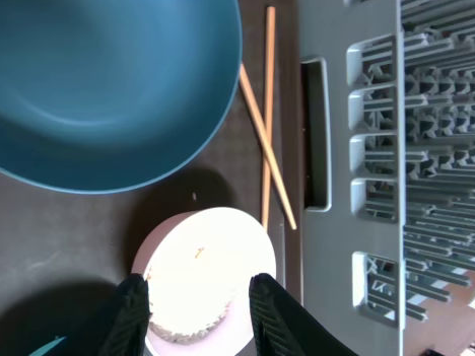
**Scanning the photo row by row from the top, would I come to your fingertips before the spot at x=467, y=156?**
No.

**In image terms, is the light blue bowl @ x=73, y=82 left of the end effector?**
Yes.

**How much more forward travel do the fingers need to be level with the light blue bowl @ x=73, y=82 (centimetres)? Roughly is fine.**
16 centimetres.

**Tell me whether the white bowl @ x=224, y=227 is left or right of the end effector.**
Right.

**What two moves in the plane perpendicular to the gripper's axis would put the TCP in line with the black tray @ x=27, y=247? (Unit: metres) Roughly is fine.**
Left by 0.11 metres / down by 0.07 metres.

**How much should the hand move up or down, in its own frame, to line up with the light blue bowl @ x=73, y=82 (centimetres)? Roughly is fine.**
Up by 3 centimetres.

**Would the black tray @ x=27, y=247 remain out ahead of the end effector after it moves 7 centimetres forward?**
Yes.

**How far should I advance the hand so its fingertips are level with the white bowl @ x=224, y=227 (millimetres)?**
150 millimetres.

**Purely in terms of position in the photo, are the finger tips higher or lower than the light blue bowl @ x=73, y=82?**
Lower.

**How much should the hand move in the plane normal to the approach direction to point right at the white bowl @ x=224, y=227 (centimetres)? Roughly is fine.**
Right by 2 centimetres / down by 8 centimetres.

